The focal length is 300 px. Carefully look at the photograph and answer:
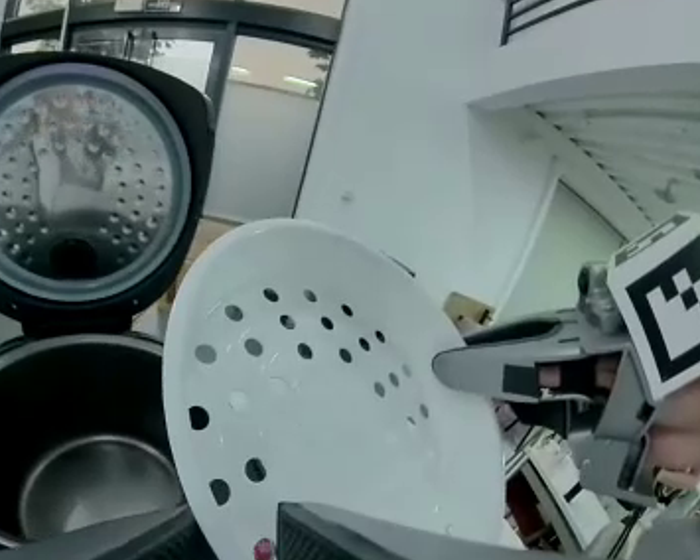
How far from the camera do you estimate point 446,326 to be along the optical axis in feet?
0.703

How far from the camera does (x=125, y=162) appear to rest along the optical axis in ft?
0.756

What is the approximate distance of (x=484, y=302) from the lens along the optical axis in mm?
3339

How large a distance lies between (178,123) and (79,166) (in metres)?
0.101

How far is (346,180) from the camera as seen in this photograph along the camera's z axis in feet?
8.869

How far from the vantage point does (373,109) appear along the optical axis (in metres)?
2.584

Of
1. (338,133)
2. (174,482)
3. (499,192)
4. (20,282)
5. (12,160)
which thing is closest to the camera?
(12,160)

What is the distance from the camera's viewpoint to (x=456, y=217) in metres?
2.990

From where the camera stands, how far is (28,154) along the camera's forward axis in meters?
0.162

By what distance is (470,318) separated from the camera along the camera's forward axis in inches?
131.80

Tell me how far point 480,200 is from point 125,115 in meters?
3.175

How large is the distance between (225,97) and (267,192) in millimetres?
959

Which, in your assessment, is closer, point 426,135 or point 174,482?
point 174,482

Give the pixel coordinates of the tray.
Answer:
(318, 391)

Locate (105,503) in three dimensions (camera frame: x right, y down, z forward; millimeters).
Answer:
(-245, 232, 180)

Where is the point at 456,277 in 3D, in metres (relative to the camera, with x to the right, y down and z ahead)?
(1.066, -0.050, 3.168)

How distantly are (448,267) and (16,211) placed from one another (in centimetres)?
320.9

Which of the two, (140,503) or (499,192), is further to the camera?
(499,192)

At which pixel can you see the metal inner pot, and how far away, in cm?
(71, 490), 16.6 cm
